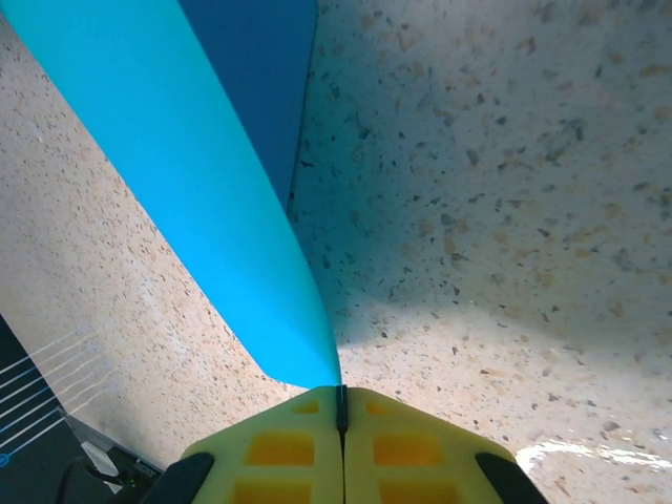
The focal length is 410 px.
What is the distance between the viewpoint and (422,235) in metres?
0.10

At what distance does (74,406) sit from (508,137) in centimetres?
63.8

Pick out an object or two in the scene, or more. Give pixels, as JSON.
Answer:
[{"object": "sheet", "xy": [190, 159]}]

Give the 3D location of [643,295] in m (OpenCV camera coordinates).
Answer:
(0.058, 0.007, 0.077)

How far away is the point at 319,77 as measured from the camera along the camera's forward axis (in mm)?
97

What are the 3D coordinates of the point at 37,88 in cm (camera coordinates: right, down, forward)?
(-13.8, -7.7, 18.7)

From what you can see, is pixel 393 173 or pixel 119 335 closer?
pixel 393 173

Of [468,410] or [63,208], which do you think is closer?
[468,410]

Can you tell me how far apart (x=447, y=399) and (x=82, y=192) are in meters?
0.20

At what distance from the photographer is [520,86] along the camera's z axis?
0.07 m

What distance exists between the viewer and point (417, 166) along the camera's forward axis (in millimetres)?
93

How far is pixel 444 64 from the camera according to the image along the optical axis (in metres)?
0.08

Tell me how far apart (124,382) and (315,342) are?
281 mm

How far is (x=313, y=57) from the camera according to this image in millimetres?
95

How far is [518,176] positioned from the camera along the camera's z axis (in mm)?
81

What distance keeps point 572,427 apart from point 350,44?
0.10 m

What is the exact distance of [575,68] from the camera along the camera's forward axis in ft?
0.22

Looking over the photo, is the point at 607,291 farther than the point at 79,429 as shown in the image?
No
